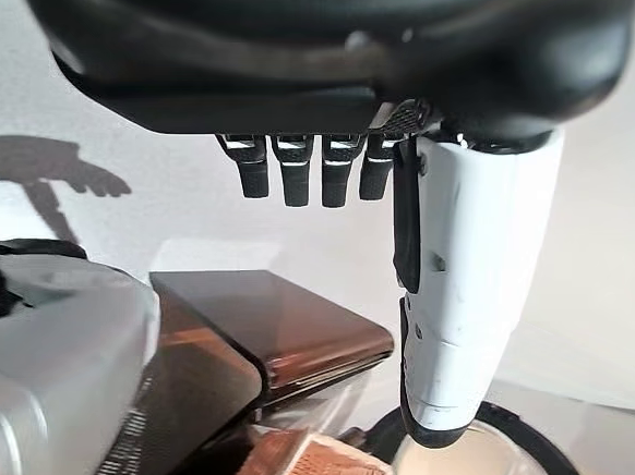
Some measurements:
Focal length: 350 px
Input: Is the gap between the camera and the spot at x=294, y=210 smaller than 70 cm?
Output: No.
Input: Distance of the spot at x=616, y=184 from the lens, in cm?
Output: 129.2 cm.
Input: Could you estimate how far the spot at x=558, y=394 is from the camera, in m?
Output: 1.546 m.
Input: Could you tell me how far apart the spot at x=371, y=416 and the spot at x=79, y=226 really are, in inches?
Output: 39.3 in.
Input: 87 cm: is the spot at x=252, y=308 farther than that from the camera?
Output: No.
